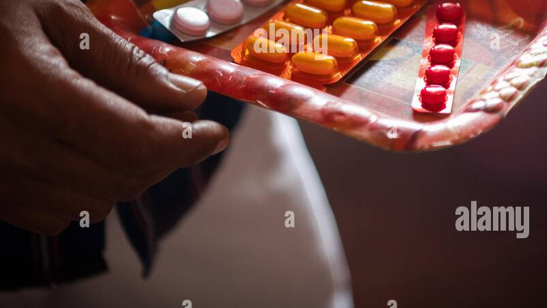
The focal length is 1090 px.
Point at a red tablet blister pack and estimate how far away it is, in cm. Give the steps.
Position in the image: (440, 59)
Opposite edges: (430, 111), (450, 1)
Apparent size = sqrt((450 - 430)^2 + (111 - 1)^2) = 112 px
Actual size ≈ 4.7 cm
Depth = focal length * actual size / apparent size = 1090 * 4.7 / 112 = 45.7 cm
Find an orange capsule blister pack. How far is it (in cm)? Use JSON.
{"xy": [328, 29], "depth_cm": 47.0}
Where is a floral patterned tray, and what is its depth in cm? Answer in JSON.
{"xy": [387, 81], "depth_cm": 44.9}
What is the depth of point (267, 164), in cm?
57.0
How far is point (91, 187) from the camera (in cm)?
42.2
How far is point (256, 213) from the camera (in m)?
0.555
